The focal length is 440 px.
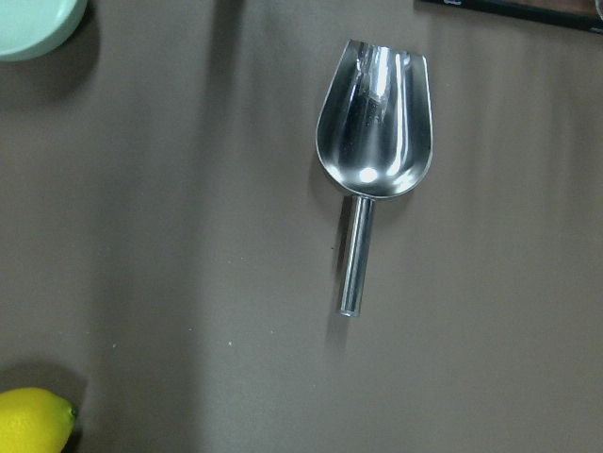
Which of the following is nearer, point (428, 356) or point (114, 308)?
point (114, 308)

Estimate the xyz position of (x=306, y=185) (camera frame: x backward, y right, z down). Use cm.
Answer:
(-38.5, 0.4, -3.5)

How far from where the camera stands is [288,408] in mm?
382

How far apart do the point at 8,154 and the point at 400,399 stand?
0.398 metres

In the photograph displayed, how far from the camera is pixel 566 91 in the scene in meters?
0.408

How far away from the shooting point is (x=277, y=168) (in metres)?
0.383

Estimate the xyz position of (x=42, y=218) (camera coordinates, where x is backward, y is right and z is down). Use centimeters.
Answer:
(-36.4, -21.7, -0.6)

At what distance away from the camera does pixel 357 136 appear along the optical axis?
362mm

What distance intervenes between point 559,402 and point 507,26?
353 mm

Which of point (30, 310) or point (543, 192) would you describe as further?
point (543, 192)

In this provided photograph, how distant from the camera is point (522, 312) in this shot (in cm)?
40.3

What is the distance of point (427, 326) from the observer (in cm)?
39.4

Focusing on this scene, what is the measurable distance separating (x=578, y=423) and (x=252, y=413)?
0.997ft

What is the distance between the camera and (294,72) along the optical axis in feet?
1.262

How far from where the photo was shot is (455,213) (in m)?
0.397

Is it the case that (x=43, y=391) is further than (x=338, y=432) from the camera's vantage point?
No

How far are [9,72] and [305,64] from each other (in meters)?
0.249

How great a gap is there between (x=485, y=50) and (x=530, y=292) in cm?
22.7

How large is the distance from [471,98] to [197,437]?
0.387m

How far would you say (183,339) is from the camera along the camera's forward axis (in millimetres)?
374

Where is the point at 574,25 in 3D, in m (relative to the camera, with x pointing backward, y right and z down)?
(-0.407, 0.255, -0.188)
